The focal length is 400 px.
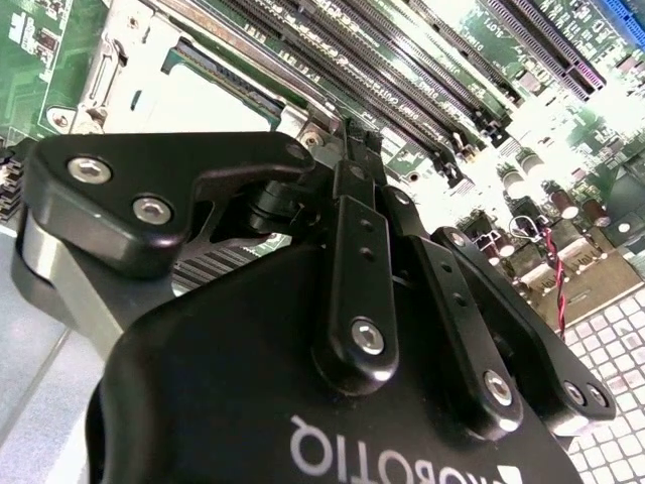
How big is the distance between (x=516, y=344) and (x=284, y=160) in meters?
0.08

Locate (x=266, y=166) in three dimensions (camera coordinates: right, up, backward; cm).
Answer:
(-1.4, 2.0, -10.7)

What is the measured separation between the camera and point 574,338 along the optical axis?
0.16 m

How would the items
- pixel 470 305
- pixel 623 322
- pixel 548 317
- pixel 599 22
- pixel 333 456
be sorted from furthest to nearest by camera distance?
pixel 548 317 > pixel 623 322 > pixel 599 22 > pixel 470 305 > pixel 333 456

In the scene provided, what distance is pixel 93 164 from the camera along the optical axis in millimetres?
76

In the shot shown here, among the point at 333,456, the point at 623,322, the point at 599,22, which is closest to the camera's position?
the point at 333,456

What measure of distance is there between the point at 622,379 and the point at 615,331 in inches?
0.73

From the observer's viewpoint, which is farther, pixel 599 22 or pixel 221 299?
pixel 599 22

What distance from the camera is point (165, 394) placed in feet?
0.17

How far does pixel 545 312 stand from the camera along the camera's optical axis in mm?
178

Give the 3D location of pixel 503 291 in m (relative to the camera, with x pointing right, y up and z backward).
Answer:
(0.052, -0.015, -0.113)

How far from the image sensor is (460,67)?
0.442 ft

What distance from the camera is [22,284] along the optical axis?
8.4 cm

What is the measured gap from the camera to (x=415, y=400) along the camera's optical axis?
7.3cm

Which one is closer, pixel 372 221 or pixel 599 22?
pixel 372 221

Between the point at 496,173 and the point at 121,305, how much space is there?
14.6cm

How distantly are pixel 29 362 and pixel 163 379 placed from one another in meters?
0.14

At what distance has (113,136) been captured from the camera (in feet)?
0.28

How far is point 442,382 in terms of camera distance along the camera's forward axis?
79mm

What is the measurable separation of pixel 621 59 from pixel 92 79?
0.591ft

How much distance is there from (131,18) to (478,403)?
0.14 meters

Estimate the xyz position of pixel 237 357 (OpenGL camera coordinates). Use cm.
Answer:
(-1.3, -1.8, -6.3)

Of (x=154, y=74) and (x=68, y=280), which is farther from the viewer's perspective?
(x=154, y=74)
